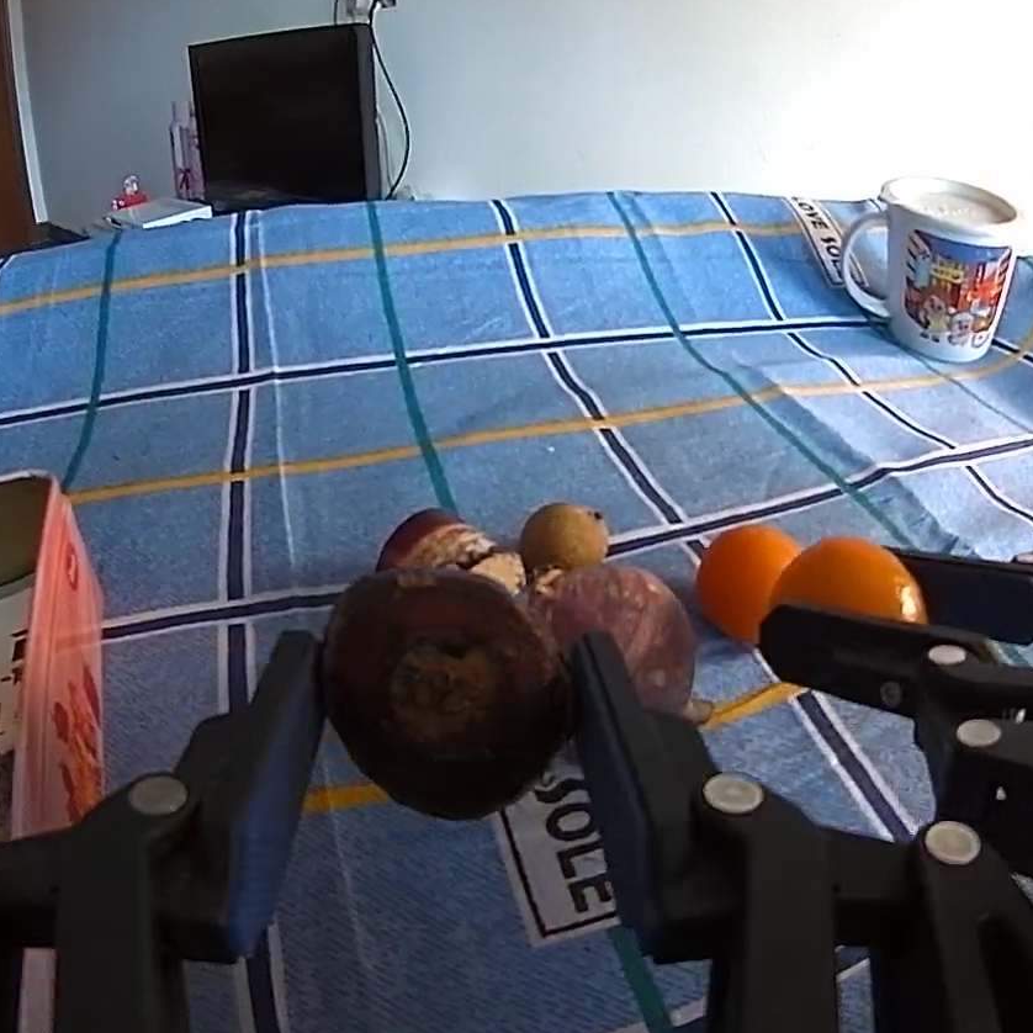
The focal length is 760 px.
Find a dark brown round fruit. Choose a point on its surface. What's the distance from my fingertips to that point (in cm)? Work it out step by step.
Where the fingertips would meet: at (443, 657), depth ≈ 13.1 cm
Dark brown round fruit: at (449, 688), depth ≈ 10.8 cm
Ahead = object depth − fingertip depth = 10.8 − 13.1 = -2.3 cm
Right of the fingertips ≈ 0.1 cm
Down from the fingertips ≈ -0.1 cm
Straight-line distance = √(ahead² + right² + down²) = √((-2.3)² + 0.1² + (-0.1)²) = 2.3 cm
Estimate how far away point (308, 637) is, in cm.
11.4
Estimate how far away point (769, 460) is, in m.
0.295
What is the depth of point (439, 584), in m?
0.114
